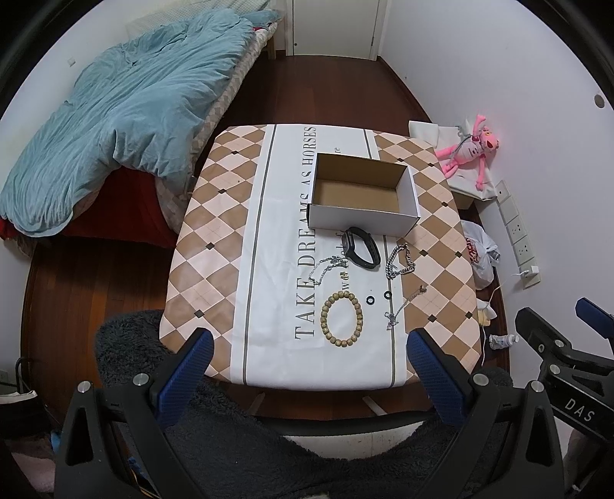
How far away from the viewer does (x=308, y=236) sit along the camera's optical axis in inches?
16.00

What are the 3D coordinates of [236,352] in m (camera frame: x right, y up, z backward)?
(-0.110, -0.140, -0.327)

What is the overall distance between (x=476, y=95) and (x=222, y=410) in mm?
1425

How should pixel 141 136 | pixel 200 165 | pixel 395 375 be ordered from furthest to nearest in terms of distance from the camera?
pixel 200 165 > pixel 141 136 > pixel 395 375

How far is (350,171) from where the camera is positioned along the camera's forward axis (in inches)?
16.84

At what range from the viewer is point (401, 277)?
38.2 cm

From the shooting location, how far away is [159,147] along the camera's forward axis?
0.388 metres

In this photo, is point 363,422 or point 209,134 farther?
point 209,134

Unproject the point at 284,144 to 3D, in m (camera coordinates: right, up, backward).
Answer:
(-0.056, 0.271, -0.498)

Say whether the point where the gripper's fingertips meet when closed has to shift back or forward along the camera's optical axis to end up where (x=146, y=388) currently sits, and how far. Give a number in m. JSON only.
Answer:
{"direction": "back", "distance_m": 0.072}

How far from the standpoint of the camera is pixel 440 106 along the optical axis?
101.9cm

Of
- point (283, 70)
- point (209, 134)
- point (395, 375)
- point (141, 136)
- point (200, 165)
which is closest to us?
point (395, 375)

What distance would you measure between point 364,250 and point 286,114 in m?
1.238

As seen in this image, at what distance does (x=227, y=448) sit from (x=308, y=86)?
6.427 ft

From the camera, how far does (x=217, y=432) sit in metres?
0.245

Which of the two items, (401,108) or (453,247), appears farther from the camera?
(401,108)

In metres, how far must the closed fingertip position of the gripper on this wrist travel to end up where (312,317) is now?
0.229

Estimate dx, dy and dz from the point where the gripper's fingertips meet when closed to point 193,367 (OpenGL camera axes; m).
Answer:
(-0.049, -0.010, 0.047)

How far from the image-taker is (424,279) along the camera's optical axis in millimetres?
381

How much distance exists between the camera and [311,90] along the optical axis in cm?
138.0

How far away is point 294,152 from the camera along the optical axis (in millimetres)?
487

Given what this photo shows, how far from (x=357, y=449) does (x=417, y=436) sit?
0.100 metres

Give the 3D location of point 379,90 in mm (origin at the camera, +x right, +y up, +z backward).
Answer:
(556, 1336, -1435)

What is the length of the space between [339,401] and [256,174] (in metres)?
0.708

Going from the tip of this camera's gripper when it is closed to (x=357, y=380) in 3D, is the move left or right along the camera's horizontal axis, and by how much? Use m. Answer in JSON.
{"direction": "right", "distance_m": 0.074}

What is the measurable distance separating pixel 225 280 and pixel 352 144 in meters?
0.414

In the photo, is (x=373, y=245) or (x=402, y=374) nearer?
(x=402, y=374)
